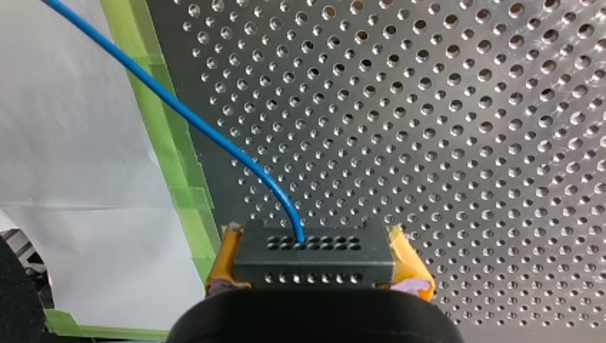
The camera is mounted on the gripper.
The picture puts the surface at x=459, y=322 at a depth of 43.9 centimetres.
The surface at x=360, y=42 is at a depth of 31.0 centimetres.
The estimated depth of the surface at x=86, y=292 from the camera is 57.6 centimetres.
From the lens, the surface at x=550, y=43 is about 28.2 centimetres away.
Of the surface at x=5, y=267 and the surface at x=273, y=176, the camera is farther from the surface at x=5, y=267.
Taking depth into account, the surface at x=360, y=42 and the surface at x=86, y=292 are 49.1 centimetres apart.
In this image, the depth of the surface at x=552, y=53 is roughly 28.5 centimetres.
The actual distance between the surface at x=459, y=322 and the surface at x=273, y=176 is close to 24.2 centimetres.
